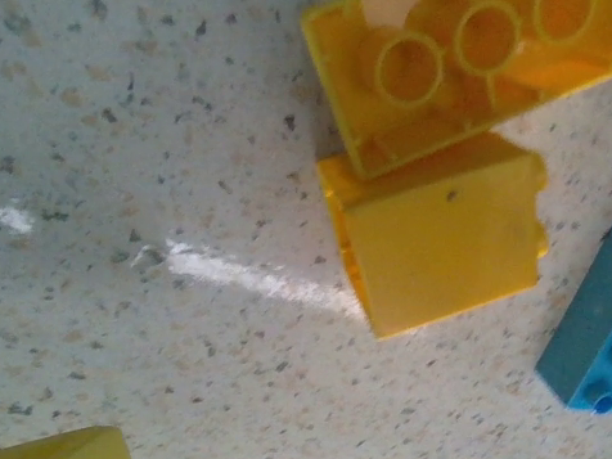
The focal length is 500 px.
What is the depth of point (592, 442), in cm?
20.1
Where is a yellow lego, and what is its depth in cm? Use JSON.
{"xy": [441, 237], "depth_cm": 9.8}
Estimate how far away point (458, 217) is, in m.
0.097
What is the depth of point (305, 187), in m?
0.119
